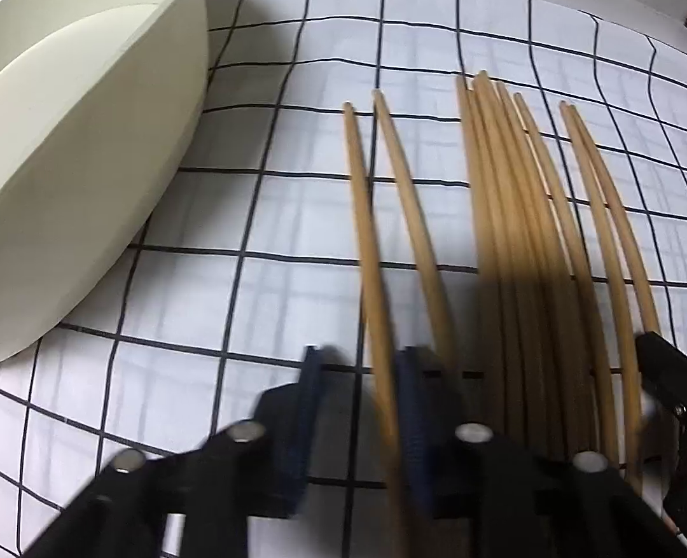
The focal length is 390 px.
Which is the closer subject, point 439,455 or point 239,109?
point 439,455

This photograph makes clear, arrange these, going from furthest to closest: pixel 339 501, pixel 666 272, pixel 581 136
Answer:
1. pixel 581 136
2. pixel 666 272
3. pixel 339 501

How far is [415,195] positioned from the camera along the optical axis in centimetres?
15.3

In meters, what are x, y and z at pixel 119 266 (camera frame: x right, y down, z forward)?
(-0.094, -0.004, 0.144)

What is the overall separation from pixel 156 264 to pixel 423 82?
155mm

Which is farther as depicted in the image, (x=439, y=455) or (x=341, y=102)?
(x=341, y=102)

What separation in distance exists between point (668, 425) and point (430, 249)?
0.129 meters

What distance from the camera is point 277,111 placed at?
173 millimetres

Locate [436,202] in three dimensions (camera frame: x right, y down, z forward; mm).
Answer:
(37, -31, 152)

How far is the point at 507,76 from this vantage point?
0.183 meters

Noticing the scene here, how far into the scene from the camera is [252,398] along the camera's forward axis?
0.410 ft

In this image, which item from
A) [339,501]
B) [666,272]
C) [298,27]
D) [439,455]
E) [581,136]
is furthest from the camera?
[298,27]

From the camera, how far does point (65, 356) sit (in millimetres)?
130

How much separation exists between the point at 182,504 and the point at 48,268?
0.085 meters

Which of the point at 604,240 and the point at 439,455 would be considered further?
the point at 604,240

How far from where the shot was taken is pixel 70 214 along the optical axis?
0.314 ft

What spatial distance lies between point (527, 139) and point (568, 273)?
0.070 meters

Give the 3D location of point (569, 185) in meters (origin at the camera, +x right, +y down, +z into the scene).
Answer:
(0.104, -0.043, 0.155)

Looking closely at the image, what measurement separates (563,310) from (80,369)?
18.9 centimetres

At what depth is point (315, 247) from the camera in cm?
14.6

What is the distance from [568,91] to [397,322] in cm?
17.3

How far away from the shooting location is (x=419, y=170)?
0.519 feet

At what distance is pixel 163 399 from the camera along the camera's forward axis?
0.124 metres
